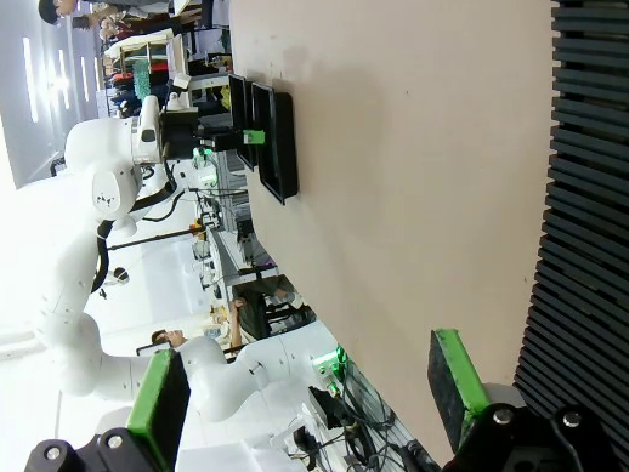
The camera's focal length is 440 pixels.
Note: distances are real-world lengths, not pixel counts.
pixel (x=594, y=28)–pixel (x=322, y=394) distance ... 1.215 metres
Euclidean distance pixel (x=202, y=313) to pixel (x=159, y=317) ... 0.292 metres
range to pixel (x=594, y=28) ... 0.161 metres
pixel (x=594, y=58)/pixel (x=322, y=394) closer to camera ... pixel (x=594, y=58)
